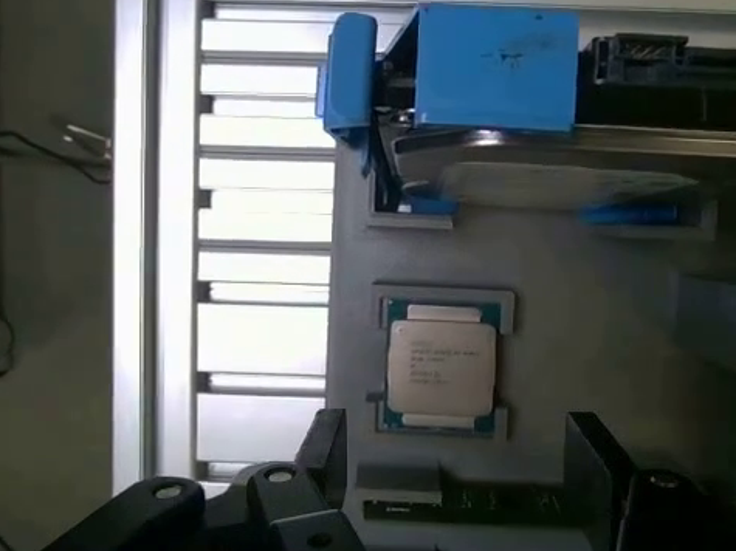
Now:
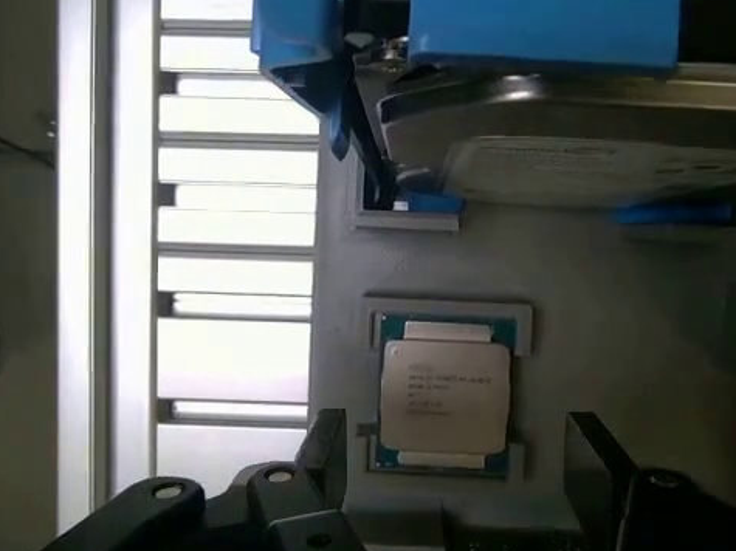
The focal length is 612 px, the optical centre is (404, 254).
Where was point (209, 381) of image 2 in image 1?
[242, 357]
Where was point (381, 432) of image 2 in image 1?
[388, 397]
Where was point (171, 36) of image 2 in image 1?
[209, 64]
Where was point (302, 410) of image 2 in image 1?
[321, 383]
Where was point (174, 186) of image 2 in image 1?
[211, 191]
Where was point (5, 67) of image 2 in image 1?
[20, 73]
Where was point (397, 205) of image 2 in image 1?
[401, 207]
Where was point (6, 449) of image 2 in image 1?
[21, 442]
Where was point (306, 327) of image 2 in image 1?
[324, 311]
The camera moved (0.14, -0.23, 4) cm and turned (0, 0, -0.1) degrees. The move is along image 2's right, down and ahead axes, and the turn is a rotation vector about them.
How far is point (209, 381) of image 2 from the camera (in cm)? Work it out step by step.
Same point in image 1: (242, 357)
Lens distortion: small
With the camera's turn undone = (242, 357) rotated by (0, 0, 0.1) degrees = (242, 357)
Disparity in x = 242 - 209 = 33 px
Pixels from centre = 242 - 404 = -162 px
Depth = (focal length · move right - pixels from centre · move ahead) / disparity = (612 · 0.14 - (-162) · 4) / 33 = (85.68 - (-648)) / 33 = 733.68 / 33 = 22.2 cm
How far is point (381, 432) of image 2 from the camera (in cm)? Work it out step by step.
Same point in image 1: (388, 397)
Lens distortion: small
With the camera's turn undone = (388, 397) rotated by (0, 0, 0.1) degrees = (388, 397)
Disparity in y = 397 - 432 = -35 px
Pixels from centre = 397 - 254 = 143 px
Depth = (focal length · move down - pixels from centre · move ahead) / disparity = (612 · (-0.23) - 143 · 4) / (-35) = (-140.76 - 572) / (-35) = -712.76 / (-35) = 20.4 cm
